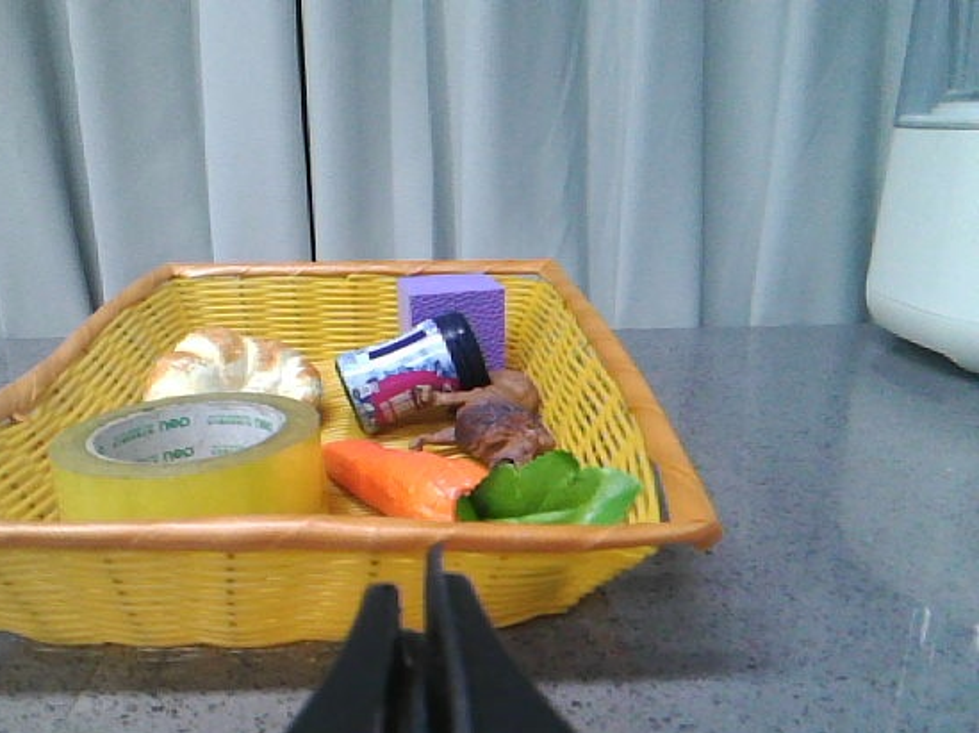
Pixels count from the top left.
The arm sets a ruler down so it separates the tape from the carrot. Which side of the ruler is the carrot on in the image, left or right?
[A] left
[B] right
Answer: B
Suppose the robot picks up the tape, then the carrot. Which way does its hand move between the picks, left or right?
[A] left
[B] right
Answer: B
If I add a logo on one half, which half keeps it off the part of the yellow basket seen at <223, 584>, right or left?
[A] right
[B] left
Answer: A
